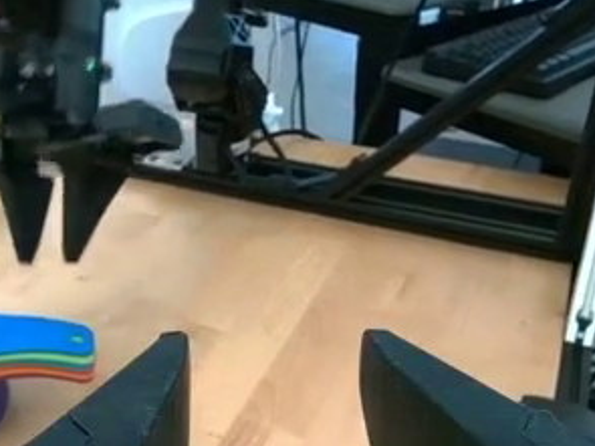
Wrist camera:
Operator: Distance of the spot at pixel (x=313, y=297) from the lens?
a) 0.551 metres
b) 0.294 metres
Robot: a
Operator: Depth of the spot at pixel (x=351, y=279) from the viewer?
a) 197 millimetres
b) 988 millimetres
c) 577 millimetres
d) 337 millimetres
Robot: c
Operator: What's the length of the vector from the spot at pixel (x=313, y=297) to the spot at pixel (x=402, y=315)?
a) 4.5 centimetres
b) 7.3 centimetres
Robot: b
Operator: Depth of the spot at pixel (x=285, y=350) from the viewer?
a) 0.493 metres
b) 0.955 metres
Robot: a
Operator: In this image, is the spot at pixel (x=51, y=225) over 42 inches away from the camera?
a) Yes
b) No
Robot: b
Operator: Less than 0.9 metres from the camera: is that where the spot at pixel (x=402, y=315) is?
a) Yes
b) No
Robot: a
